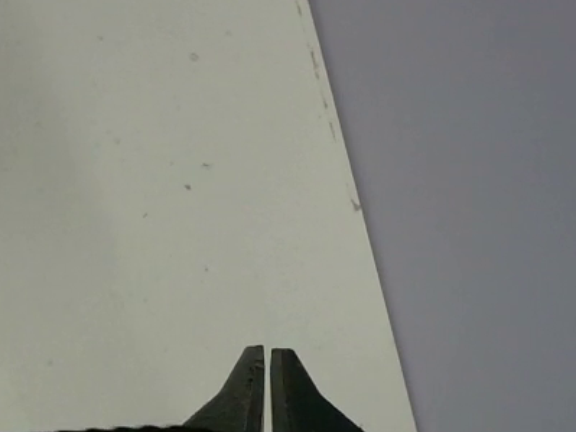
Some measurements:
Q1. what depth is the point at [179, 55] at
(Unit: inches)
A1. 18.4 in.

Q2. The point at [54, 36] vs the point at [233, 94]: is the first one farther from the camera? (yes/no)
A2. No.

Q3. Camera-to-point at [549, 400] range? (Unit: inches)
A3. 22.2 in.

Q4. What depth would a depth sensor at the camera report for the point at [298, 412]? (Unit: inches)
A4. 3.6 in.

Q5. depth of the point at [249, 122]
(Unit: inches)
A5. 20.3 in.

